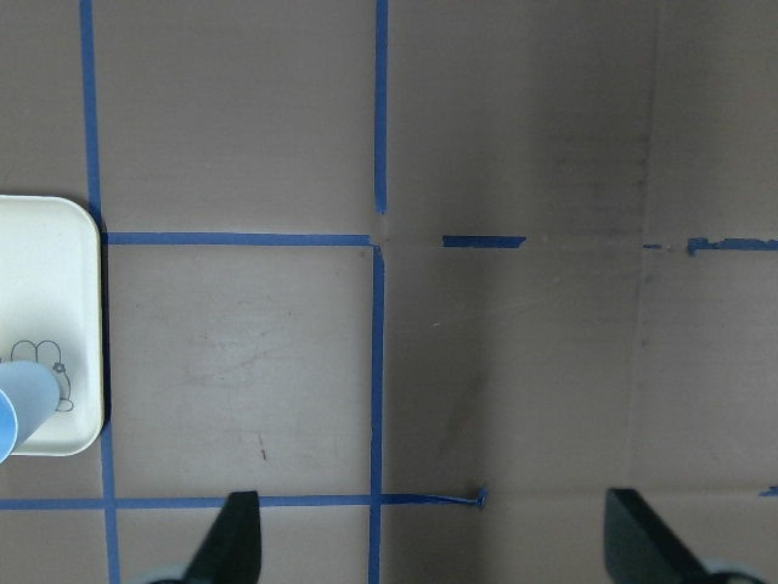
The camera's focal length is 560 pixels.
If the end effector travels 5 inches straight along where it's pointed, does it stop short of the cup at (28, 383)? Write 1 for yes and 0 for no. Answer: 1
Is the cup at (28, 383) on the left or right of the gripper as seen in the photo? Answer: Left
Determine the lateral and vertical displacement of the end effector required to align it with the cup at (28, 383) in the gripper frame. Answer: Left: 11.8 inches, down: 1.7 inches
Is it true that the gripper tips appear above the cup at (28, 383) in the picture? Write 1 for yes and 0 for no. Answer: 0
